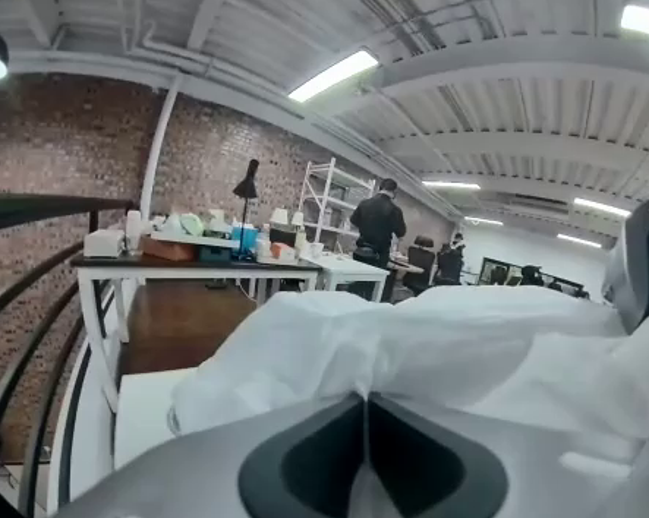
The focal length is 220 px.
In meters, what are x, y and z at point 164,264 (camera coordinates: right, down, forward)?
(-0.666, 0.007, 0.840)

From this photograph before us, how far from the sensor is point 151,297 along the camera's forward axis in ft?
6.826

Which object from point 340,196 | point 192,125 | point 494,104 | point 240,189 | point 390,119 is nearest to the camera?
point 240,189

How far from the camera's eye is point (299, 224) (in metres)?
3.018

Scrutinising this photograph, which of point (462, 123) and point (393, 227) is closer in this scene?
point (393, 227)

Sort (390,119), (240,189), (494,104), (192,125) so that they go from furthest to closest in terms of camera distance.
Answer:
1. (390,119)
2. (192,125)
3. (494,104)
4. (240,189)

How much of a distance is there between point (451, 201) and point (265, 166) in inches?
180.21

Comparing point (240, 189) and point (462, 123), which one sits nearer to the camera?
point (240, 189)

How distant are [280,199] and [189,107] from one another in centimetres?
177.4

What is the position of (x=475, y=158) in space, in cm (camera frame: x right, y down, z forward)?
(271.0, -195.2, 339.7)

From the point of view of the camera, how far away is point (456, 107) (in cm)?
232.7

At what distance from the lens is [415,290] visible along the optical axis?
10.223ft

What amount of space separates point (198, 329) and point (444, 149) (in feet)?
13.220

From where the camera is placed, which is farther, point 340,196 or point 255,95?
point 340,196

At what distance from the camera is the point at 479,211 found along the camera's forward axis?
16.165ft

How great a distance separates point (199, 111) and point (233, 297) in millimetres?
2386

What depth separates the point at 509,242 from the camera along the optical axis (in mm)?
4557

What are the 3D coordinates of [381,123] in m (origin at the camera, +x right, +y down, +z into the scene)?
(0.898, -2.318, 3.405)

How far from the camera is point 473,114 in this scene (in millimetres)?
2316

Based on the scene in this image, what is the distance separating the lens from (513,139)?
7.356 feet

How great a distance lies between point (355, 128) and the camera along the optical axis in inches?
148.07

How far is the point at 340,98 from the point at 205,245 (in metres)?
2.690

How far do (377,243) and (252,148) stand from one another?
227.9 cm
